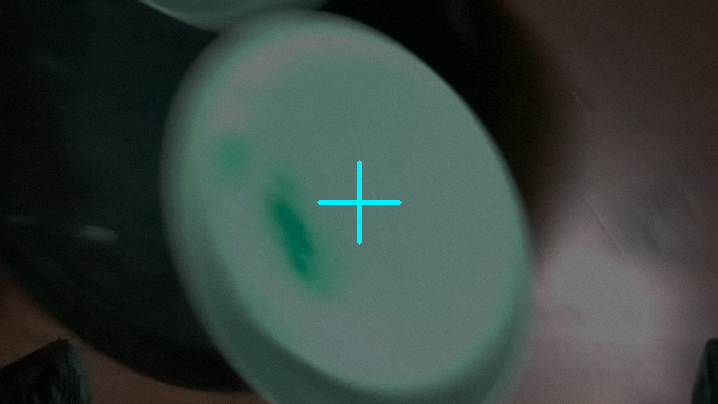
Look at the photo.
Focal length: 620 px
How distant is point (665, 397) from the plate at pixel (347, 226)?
About 15.4cm apart.

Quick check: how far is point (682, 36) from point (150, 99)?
It's about 24.1cm.

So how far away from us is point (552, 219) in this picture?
Its depth is about 25.0cm.

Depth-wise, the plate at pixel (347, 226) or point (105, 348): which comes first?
That's the plate at pixel (347, 226).

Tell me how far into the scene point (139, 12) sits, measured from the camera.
It's 29.3cm away.

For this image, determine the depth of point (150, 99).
About 31.1cm from the camera.

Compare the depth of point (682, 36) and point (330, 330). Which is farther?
Point (330, 330) is farther.

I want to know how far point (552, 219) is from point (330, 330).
About 11.7cm apart.

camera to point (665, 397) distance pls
25.9cm, roughly.

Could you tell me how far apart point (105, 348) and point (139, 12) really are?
Approximately 22.2cm.

